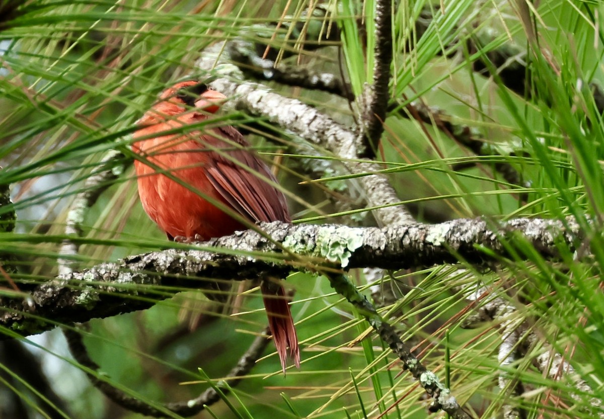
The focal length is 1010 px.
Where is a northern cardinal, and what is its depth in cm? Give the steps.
Position in the image: (209, 184)
Edges: (161, 95), (299, 365)
Apparent size = √((299 - 161)² + (365 - 95)²) = 303 px
Real size ≈ 18.5 cm
Distance from the camera = focal length · real size / apparent size = 1010 · 18.5 / 303 = 61.7 cm
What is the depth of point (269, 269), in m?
0.478
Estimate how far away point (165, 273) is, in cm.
50.5
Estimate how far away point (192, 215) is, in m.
0.618
